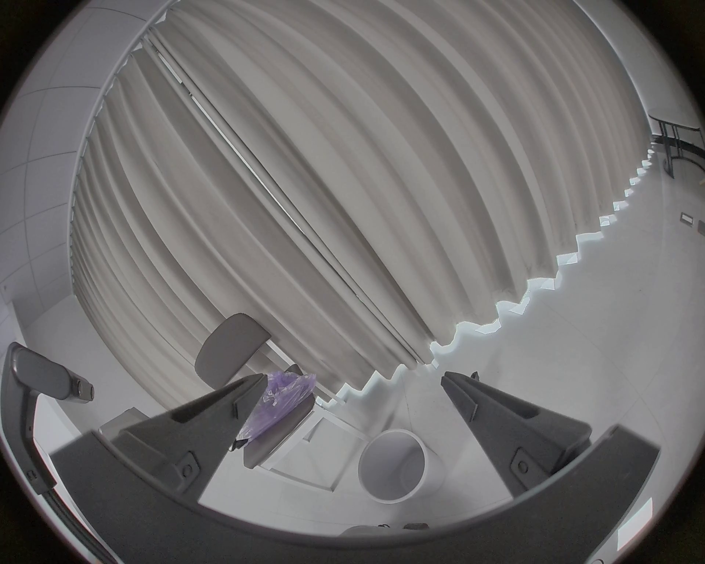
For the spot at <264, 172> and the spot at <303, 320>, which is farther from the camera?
From the camera's viewpoint, the farther of the spot at <264, 172> and the spot at <303, 320> is the spot at <303, 320>.
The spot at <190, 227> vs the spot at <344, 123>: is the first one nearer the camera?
no
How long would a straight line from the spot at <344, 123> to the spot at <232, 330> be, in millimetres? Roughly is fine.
In the real scene, the spot at <344, 123> and the spot at <232, 330> are separated by 957 mm, point to point.
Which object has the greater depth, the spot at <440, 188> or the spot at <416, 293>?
Ranking the spot at <440, 188> and the spot at <416, 293> by depth, the farther comes out as the spot at <416, 293>.
